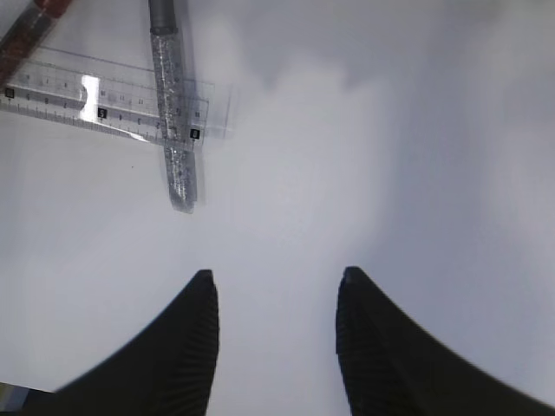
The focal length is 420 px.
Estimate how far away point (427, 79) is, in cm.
22.1
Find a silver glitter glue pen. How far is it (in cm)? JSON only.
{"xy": [165, 35], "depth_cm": 21.3}
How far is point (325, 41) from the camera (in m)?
0.219
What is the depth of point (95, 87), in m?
0.234
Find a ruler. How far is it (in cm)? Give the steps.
Location: (75, 90)
Edge pixels: (14, 76), (226, 124)
Apparent span = √((226 - 14)² + (124 - 76)²) = 217 px
Physical span ≈ 11.6 cm
Depth = focal length × physical span / apparent span = 420 × 11.6 / 217 = 22.5 cm
